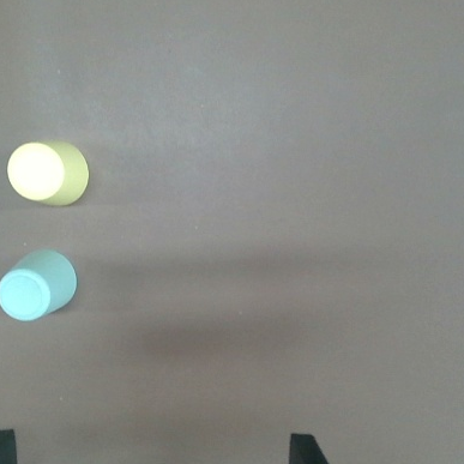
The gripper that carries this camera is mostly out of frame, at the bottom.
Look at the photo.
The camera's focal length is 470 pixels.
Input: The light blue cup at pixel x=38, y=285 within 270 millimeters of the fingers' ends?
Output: no
